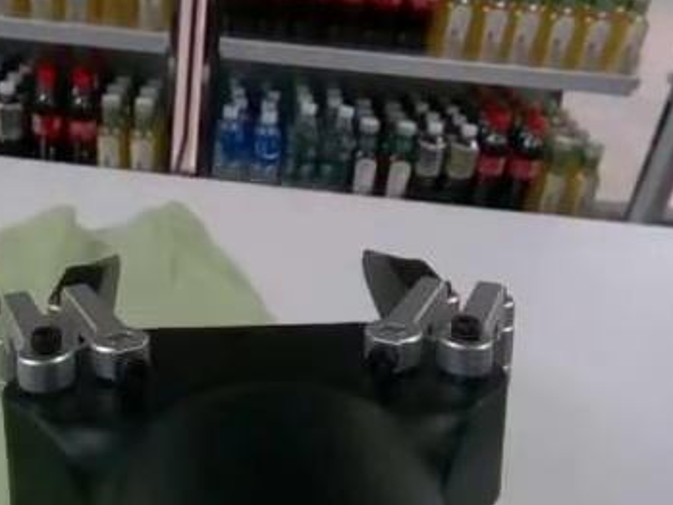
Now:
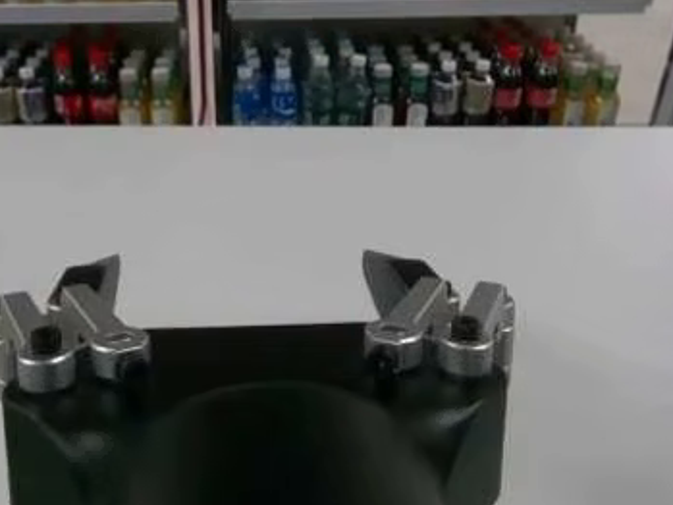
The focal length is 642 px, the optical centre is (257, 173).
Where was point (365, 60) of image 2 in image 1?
[352, 113]
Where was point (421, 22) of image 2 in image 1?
[411, 81]
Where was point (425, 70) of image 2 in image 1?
[411, 129]
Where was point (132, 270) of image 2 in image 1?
hidden
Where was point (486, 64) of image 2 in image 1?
[472, 129]
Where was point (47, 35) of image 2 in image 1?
[31, 52]
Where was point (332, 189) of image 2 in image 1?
[318, 263]
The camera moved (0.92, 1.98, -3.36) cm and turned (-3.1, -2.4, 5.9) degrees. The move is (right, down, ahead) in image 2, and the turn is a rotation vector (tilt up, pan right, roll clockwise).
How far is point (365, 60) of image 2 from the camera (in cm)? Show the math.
Match in image 1: (352, 113)
Lens distortion: small
Without the rotation = (352, 113) rotated by (3.1, 2.4, -5.9) degrees = (372, 66)
Disparity in x = 372 - 365 = 7 px, too small to triangulate
Depth ≈ 144.1 cm
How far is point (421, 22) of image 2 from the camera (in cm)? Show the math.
Match in image 1: (411, 81)
Lens distortion: small
Without the rotation = (411, 81) rotated by (3.1, 2.4, -5.9) degrees = (429, 27)
Disparity in x = 429 - 421 = 8 px, too small to triangulate
Depth ≈ 157.6 cm
